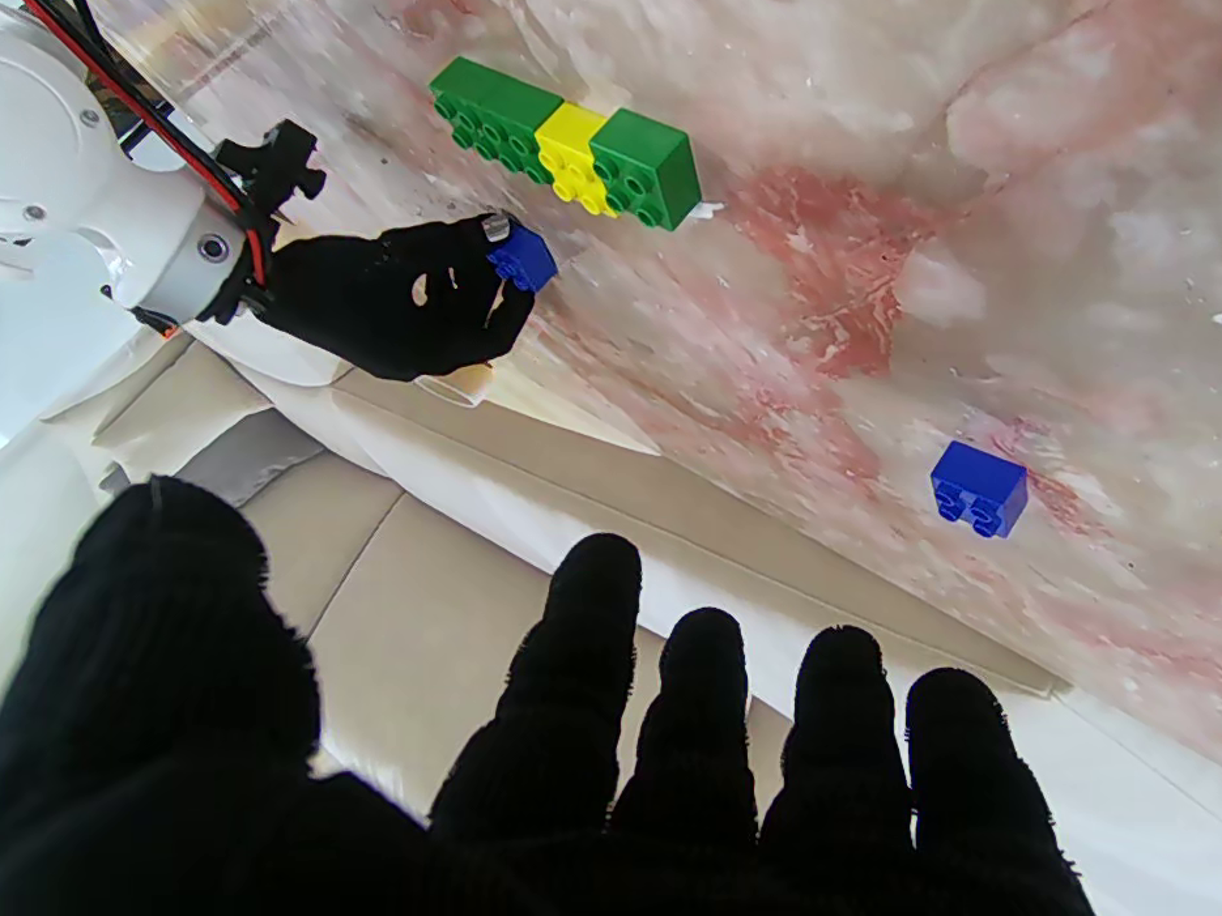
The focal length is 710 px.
<question>Which way would a fan aimed from the green brick at (641, 149) at the small blue brick at (978, 480) push the air, left or right as seen by the camera? Format: JSON</question>
<answer>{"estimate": "right"}</answer>
<question>Someone behind the camera is looking at the small blue brick at (978, 480). Which way should they turn their head to see the green brick at (641, 149), left or right? Format: JSON</question>
<answer>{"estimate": "left"}</answer>
<question>Sliding a ruler held flat across the picture from its bottom edge upward, which of the green brick at (641, 149) or the small blue brick at (978, 480) does the ruler reach first? Format: JSON</question>
<answer>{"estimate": "the small blue brick"}</answer>
